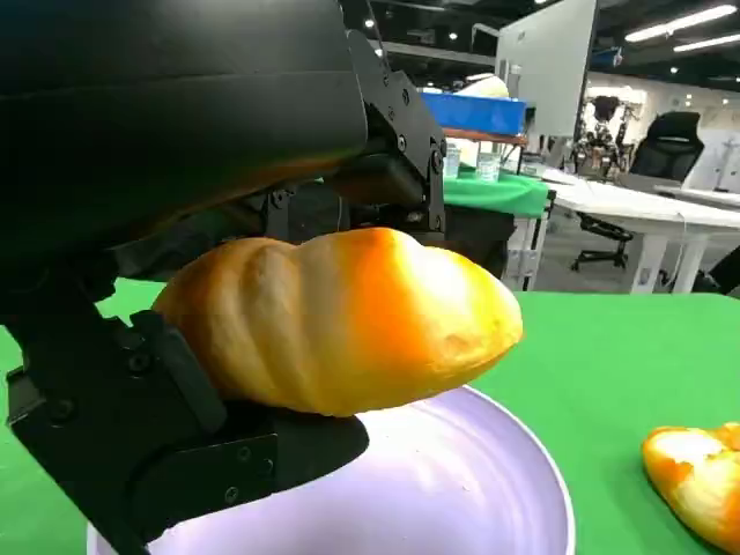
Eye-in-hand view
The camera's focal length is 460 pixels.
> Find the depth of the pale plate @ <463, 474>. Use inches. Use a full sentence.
The camera sees the pale plate @ <463, 474> at a depth of 9.0 in.
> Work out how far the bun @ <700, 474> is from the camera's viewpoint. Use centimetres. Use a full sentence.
The bun @ <700, 474> has a depth from the camera of 21.0 cm.
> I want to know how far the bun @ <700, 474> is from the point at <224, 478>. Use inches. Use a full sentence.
The straight-line distance between the bun @ <700, 474> and the point at <224, 478> is 8.9 in.
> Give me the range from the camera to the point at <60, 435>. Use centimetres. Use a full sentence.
The point at <60, 435> appears at a camera distance of 7.1 cm.
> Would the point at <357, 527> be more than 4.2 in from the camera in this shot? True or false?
True
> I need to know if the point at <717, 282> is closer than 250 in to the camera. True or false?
True
